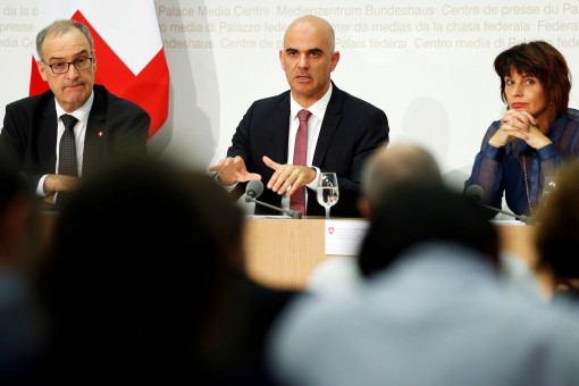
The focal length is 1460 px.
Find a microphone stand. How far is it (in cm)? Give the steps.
Position in the image: (273, 207)
Edge pixels: (246, 198), (301, 216)
Span in pixels = sqrt((301 - 246)^2 + (216 - 198)^2) = 58 px
Physical span: about 15.2 cm
Distance from the camera = focal length * physical span / span in pixels = 1460 * 15.2 / 58 = 382.6 cm
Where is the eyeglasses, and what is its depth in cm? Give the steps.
Position in the image: (66, 65)
Edge pixels: (44, 64), (94, 60)
Span in pixels = sqrt((94 - 44)^2 + (64 - 60)^2) = 50 px
Physical span: about 15.0 cm
Distance from the camera = focal length * physical span / span in pixels = 1460 * 15.0 / 50 = 438.0 cm
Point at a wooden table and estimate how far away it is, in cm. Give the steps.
Position in the image: (308, 250)
Edge pixels: (246, 252), (533, 243)
Span in pixels = sqrt((533 - 246)^2 + (252 - 243)^2) = 287 px
Physical span: about 71.3 cm
Distance from the camera = focal length * physical span / span in pixels = 1460 * 71.3 / 287 = 362.7 cm
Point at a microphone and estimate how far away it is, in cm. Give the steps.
Position in the image: (478, 200)
Edge pixels: (464, 190), (533, 223)
Span in pixels = sqrt((533 - 464)^2 + (223 - 190)^2) = 76 px
Physical span: about 18.4 cm
Distance from the camera = focal length * physical span / span in pixels = 1460 * 18.4 / 76 = 353.5 cm
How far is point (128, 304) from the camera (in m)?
2.041
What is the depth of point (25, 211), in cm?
218.8
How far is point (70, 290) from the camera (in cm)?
204.0
